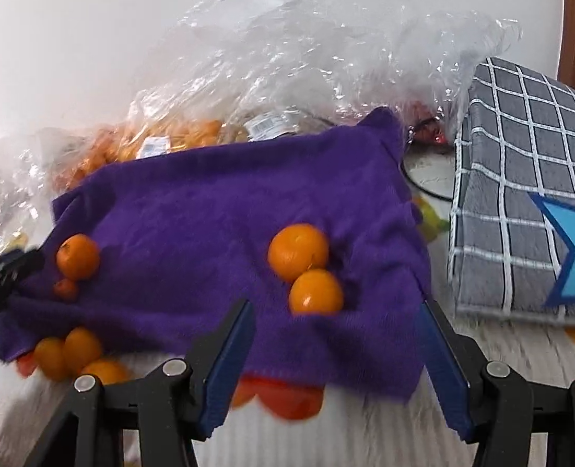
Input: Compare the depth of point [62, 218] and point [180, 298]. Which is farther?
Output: point [62, 218]
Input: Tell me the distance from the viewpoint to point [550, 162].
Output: 218 mm
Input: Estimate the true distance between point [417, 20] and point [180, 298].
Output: 309 mm
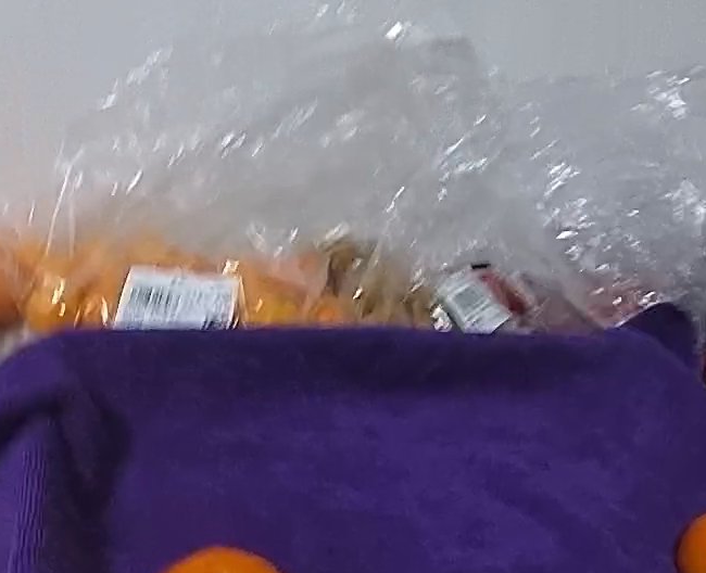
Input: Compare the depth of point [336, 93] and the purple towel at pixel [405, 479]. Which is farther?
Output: point [336, 93]
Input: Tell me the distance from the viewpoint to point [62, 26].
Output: 349 mm
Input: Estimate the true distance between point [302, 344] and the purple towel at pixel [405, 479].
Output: 73 mm
